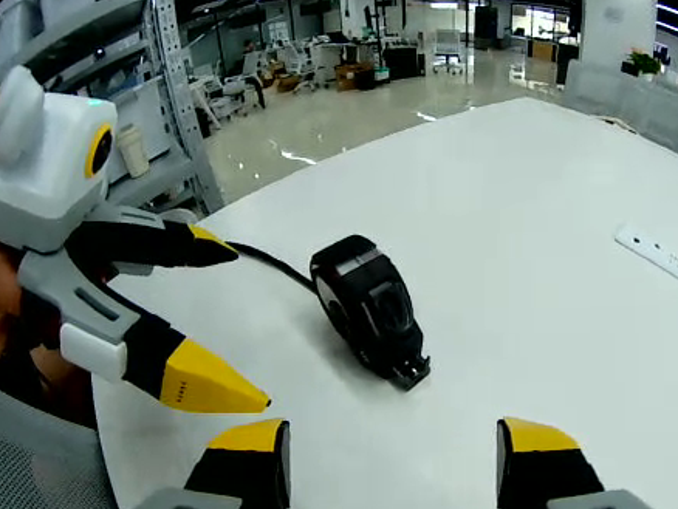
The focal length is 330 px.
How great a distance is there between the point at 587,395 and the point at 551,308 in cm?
8.9

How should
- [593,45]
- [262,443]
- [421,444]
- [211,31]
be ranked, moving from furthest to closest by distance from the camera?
[211,31]
[593,45]
[421,444]
[262,443]

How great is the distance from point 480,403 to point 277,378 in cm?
15.5

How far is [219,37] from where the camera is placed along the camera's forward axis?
4.730 m

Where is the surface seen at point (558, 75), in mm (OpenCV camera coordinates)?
(3198, -2870, 3647)

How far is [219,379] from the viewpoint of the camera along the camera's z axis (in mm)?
127

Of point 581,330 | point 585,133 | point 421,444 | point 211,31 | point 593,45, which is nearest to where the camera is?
point 421,444

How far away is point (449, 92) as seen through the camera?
3.658 meters

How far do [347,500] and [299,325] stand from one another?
154 mm

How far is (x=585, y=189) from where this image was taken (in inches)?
14.79

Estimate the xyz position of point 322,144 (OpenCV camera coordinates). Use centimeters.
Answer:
(-16.5, -95.8, 276.2)

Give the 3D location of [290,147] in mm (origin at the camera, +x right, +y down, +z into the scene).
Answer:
(-462, -955, 2832)

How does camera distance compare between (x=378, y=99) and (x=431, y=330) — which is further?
(x=378, y=99)

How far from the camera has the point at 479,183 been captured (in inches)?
16.43

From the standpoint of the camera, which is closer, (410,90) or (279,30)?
(410,90)

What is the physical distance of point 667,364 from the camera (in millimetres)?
160

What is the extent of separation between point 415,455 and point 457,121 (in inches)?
25.60

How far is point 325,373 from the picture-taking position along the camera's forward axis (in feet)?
0.791

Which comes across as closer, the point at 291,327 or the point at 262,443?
the point at 262,443

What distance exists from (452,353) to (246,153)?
10.051 ft

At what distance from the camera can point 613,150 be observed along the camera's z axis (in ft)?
1.560

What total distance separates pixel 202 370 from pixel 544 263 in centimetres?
31.1

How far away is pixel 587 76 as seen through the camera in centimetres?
66.9
